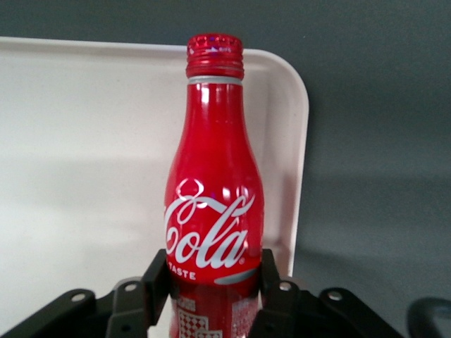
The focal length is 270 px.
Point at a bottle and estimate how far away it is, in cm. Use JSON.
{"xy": [213, 197], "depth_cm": 11.4}
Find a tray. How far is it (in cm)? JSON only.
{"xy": [93, 110], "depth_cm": 18.1}
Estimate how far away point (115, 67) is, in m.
0.178
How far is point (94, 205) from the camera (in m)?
0.185
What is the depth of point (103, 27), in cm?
17.7
